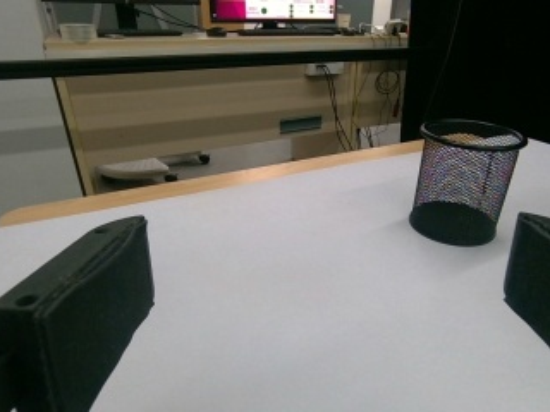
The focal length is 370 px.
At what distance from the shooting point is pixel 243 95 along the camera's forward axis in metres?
1.500

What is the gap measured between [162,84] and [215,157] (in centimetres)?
100.8

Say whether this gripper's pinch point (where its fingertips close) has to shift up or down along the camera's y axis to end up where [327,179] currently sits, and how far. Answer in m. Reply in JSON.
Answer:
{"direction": "up", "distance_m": 0.042}

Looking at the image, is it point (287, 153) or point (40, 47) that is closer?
point (40, 47)

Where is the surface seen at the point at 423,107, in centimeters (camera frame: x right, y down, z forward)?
(61.1, -40.6, 150.5)

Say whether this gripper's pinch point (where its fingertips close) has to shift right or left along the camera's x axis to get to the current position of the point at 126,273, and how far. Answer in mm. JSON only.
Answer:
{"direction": "left", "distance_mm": 45}

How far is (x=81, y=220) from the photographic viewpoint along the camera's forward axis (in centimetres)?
39.1

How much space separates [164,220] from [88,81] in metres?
1.088

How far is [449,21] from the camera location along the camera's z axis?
4.438 ft

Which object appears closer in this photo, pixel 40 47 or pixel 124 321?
pixel 124 321

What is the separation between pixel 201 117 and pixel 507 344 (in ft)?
4.552

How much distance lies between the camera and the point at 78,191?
53.54 inches

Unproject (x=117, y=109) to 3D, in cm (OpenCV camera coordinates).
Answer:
(-55.4, -34.3, 133.5)

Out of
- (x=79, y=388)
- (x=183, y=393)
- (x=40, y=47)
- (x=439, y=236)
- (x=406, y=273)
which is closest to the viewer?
(x=79, y=388)

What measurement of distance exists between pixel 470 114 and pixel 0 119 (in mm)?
1702

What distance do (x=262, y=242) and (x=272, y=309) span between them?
0.299 feet

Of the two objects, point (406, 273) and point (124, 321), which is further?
point (406, 273)

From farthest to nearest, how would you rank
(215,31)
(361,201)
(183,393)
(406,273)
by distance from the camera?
(215,31)
(361,201)
(406,273)
(183,393)

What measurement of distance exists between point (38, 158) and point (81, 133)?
159 millimetres

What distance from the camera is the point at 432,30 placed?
1384mm

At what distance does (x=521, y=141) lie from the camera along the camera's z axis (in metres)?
0.303

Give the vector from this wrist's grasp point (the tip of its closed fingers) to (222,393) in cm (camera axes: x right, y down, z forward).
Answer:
(-4.3, 9.7, 9.5)

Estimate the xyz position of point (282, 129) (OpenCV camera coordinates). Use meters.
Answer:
(0.036, -0.336, 1.641)

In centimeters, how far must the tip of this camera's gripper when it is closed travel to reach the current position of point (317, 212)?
29.3

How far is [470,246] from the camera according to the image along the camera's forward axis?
338 mm

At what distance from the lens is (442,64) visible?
140.3 centimetres

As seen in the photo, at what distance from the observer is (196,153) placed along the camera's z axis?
2271mm
